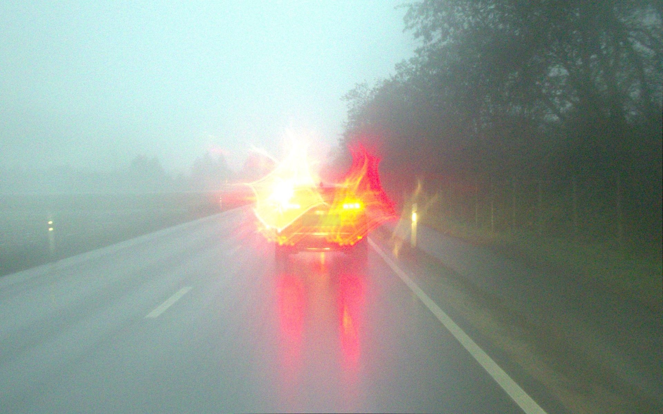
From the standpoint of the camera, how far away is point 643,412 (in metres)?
8.89

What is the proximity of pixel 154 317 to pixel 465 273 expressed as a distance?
919 centimetres

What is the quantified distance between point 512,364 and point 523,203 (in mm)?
32869

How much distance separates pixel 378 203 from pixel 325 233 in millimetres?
1096

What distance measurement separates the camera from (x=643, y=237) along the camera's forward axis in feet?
92.4

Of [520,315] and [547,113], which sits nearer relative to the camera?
[520,315]

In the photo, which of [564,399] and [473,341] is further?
[473,341]

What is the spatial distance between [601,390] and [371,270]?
39.1ft

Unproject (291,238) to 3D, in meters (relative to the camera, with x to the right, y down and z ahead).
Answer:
(-0.67, 0.64, 21.21)

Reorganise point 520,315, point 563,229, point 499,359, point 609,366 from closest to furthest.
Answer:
point 609,366, point 499,359, point 520,315, point 563,229

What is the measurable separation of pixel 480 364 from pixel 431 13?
26020 mm

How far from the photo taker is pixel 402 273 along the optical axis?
21120mm

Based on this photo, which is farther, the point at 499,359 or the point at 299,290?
the point at 299,290

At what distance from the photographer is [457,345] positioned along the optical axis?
11.7 meters

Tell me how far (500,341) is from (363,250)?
8.96 meters

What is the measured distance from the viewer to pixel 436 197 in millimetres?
28371

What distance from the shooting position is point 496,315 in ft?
51.2

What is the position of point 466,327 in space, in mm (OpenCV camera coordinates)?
(1448, 1317, 12514)

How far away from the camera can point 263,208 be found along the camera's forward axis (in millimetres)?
21211

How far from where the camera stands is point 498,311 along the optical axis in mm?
16089

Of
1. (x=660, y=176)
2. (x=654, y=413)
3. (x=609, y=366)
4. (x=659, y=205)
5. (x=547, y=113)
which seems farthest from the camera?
(x=547, y=113)

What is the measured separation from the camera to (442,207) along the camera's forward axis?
1113 inches

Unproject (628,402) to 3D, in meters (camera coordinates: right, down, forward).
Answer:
(2.40, 1.59, 9.50)
